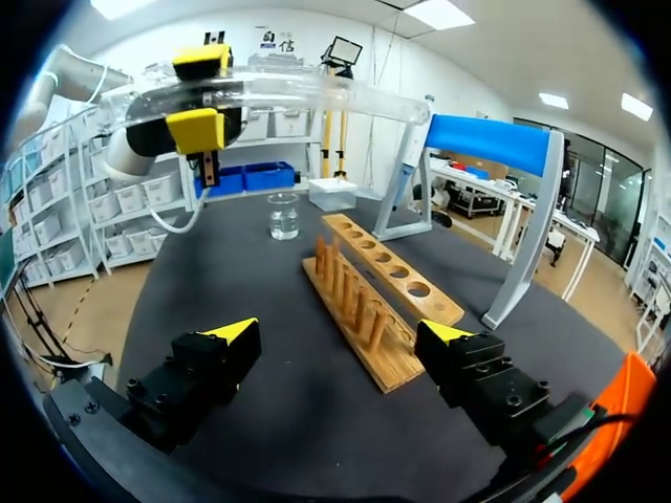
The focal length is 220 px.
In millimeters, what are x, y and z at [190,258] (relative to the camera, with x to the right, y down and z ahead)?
(-298, 27, 367)

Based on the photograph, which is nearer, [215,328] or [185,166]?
[215,328]

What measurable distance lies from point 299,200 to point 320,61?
217.6 centimetres

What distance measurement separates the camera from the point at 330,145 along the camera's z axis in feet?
7.600

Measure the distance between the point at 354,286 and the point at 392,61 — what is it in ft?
10.356

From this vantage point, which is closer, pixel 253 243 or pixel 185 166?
pixel 253 243

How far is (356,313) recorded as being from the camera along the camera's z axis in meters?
0.213

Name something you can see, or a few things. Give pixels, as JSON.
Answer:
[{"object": "beaker", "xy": [283, 216]}, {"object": "rack", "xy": [383, 284]}, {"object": "tube", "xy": [315, 95]}]

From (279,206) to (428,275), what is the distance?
299mm

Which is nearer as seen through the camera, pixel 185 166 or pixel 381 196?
pixel 381 196

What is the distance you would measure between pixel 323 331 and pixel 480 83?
16.364ft

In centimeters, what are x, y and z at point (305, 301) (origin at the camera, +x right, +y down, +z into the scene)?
(-4.7, 7.7, 29.1)

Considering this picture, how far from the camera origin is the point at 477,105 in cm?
300.0

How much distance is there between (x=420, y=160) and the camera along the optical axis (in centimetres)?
42.4

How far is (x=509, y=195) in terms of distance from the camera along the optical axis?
1314 mm

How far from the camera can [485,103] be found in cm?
306.9

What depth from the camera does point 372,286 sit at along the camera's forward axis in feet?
1.062

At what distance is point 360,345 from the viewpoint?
0.211 m
